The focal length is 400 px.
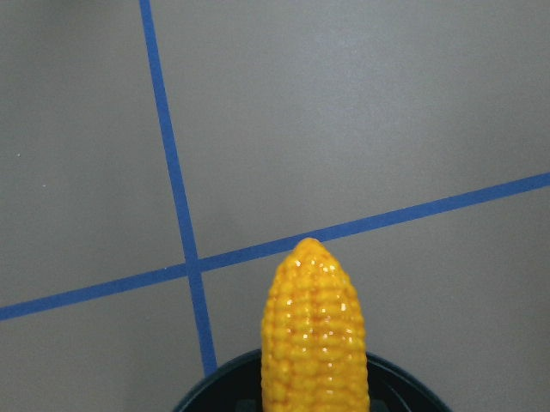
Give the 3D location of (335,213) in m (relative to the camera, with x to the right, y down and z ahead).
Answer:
(0.046, 0.007, 0.305)

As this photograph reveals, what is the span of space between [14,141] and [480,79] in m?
0.400

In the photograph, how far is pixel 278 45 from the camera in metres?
0.350

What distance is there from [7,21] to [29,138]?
134 mm

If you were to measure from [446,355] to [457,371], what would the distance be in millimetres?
12

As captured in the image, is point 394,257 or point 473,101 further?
point 473,101

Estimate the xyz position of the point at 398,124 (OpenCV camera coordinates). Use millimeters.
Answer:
(100, -65, 321)

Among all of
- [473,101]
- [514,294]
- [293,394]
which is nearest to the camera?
[293,394]

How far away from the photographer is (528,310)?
27.6 centimetres

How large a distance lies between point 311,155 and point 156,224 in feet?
0.441

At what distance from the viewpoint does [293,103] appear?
0.333 meters

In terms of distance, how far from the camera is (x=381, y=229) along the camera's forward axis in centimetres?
29.8

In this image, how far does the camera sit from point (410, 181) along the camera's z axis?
0.307 metres

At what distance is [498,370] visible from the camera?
26.7 cm

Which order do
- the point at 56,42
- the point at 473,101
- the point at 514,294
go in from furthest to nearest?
the point at 56,42 > the point at 473,101 > the point at 514,294

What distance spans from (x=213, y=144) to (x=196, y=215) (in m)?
0.062

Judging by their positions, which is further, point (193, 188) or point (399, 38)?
point (399, 38)

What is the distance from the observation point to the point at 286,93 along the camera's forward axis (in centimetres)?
33.6

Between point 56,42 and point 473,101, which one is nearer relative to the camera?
point 473,101

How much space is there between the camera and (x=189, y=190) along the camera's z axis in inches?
12.54

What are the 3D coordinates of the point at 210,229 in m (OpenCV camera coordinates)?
(-0.051, 0.020, 0.309)

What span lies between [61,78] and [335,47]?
0.247 meters

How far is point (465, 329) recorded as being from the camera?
276 mm
